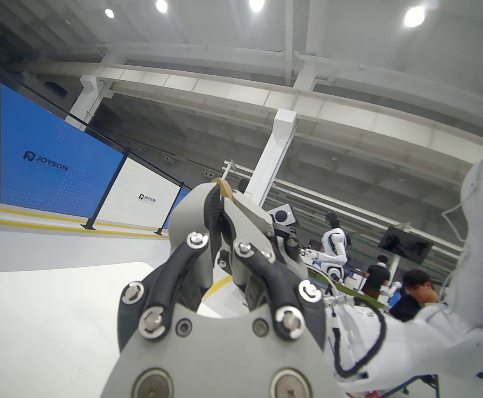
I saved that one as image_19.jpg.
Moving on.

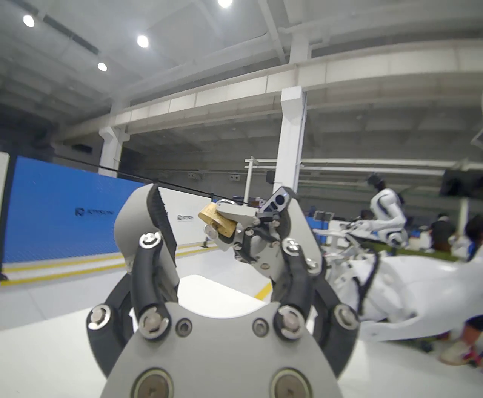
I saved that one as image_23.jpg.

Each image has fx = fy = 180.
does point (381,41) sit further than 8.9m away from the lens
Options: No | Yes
No
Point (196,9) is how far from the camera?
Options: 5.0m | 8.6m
5.0m
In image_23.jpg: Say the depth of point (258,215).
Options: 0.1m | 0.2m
0.2m
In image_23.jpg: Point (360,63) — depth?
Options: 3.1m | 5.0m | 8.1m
5.0m
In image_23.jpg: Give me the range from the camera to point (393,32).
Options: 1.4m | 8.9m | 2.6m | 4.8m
4.8m
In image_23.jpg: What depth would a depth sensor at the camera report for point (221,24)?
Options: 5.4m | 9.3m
5.4m
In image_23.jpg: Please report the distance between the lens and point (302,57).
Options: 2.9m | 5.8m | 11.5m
5.8m
